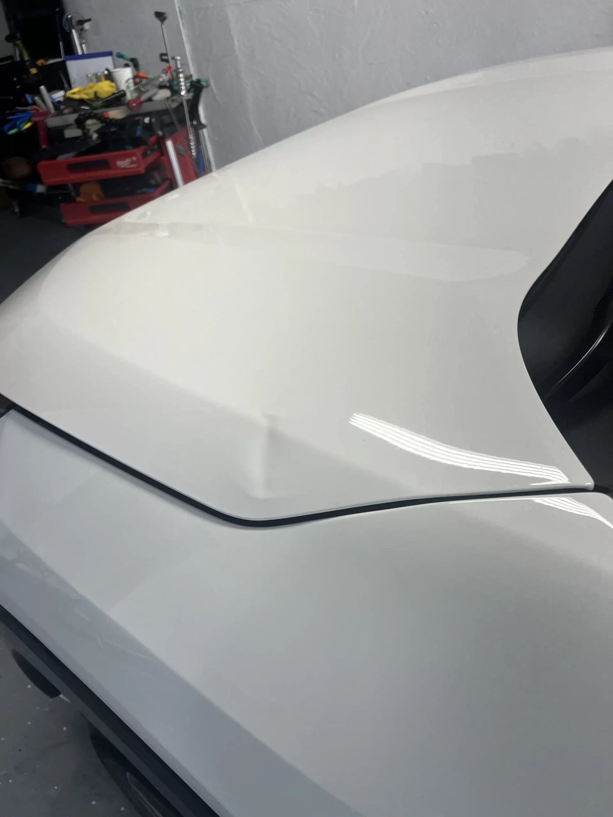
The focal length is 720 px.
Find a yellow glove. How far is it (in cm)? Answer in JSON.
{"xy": [92, 91], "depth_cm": 273.3}
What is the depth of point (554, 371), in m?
1.106
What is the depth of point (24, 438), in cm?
114.9
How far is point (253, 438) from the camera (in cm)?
102.7
